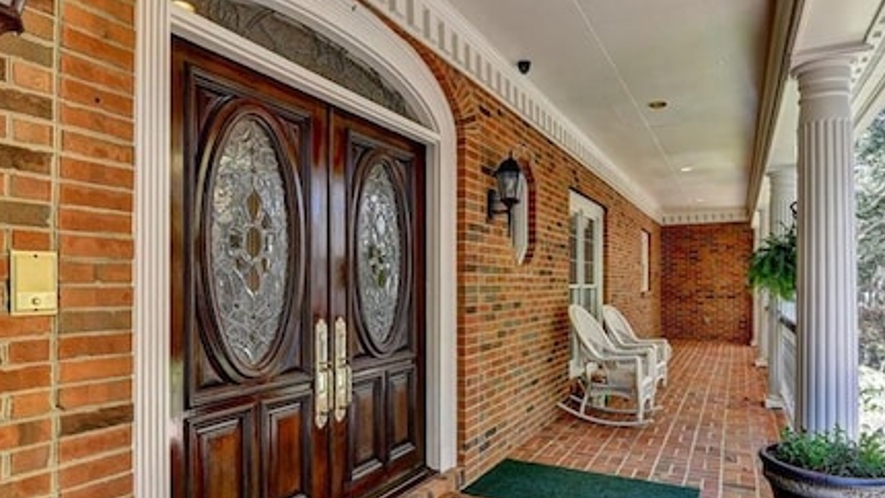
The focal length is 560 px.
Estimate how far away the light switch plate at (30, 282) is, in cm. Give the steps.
Opposite edges: (33, 250), (33, 315)
True size ≈ 15.9 cm
Size in pixels = 315 - 250 = 65 px
Distance = focal length * true size / size in pixels = 560 * 15.9 / 65 = 137.0 cm
